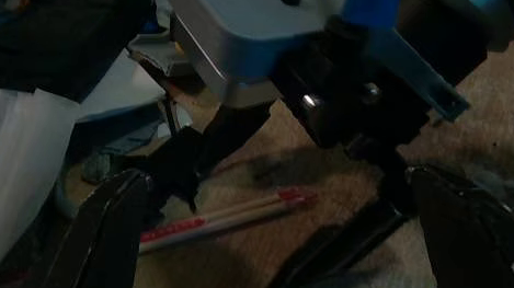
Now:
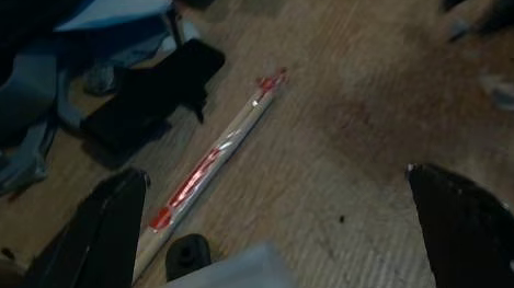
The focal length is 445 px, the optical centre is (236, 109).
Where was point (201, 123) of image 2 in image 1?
[193, 212]
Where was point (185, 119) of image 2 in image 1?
[178, 209]
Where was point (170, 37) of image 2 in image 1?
[165, 124]
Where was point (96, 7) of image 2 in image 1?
[94, 98]
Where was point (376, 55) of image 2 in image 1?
hidden
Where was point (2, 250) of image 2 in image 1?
out of view
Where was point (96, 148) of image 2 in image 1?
hidden
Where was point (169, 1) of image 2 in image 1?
[163, 90]
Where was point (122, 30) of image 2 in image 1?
[118, 118]
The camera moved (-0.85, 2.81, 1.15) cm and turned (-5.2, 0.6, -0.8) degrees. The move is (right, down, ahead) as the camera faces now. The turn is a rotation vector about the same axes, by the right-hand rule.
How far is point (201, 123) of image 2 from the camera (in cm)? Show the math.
In image 1: (193, 212)
Lens distortion: small
Without the rotation = (193, 212) rotated by (5.2, -0.6, 0.8) degrees = (188, 170)
Parallax in y = 170 - 123 = 47 px
Pixels from centre = 170 - 109 = 61 px
Depth = (focal length * move down - pixels from centre * move ahead) / parallax = (445 * 2.81 - 61 * 1.15) / 47 = (1250.45 - 70.15) / 47 = 1180.3 / 47 = 25.1 cm
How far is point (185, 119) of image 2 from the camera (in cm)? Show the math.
In image 1: (178, 209)
Lens distortion: small
Without the rotation = (178, 209) rotated by (5.2, -0.6, 0.8) degrees = (173, 167)
Parallax in y = 167 - 119 = 48 px
Pixels from centre = 167 - 109 = 58 px
Depth = (focal length * move down - pixels from centre * move ahead) / parallax = (445 * 2.81 - 58 * 1.15) / 48 = (1250.45 - 66.7) / 48 = 1183.75 / 48 = 24.7 cm
